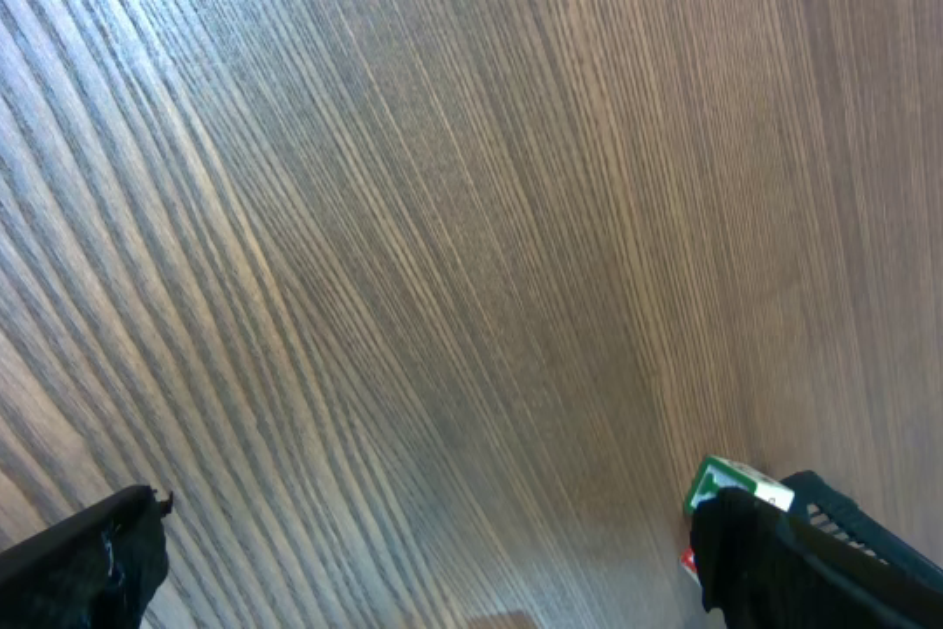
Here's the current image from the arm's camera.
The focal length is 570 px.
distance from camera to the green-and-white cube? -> The depth is 26.7 cm.
